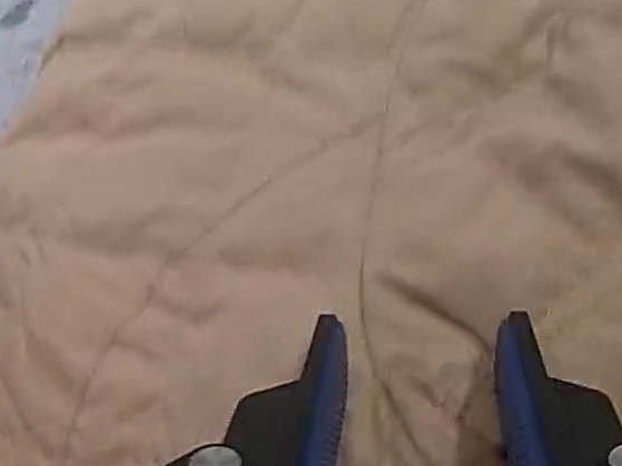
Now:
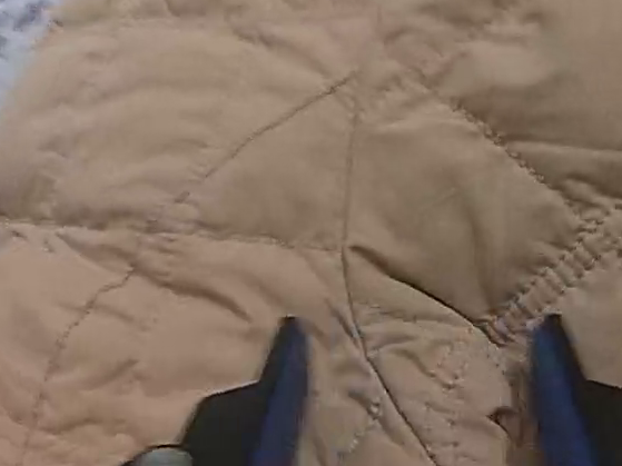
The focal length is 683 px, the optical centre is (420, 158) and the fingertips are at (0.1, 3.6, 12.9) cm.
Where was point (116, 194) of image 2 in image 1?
[135, 223]
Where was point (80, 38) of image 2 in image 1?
[93, 58]
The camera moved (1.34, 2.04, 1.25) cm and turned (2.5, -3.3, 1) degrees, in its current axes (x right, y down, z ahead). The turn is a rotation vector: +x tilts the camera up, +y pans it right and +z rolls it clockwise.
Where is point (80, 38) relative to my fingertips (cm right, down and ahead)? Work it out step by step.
Match in image 1: (93, 58)
Lens distortion: too large to triangulate
Depth ~ 20.6 cm
Right of the camera ~ -11.4 cm
Down from the camera ~ -4.0 cm
Offset = (right, down, depth) - fingertips = (-11.4, -4.0, 20.6) - (0.1, 3.6, 12.9) = (-11.5, -7.6, 7.7) cm
Between the fingers? no
